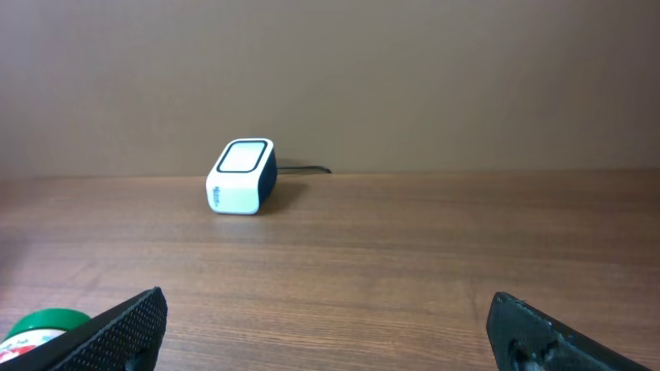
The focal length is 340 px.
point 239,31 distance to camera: 0.555 meters
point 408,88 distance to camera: 0.553 meters
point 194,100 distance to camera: 0.626 meters
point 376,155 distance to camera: 0.617 meters
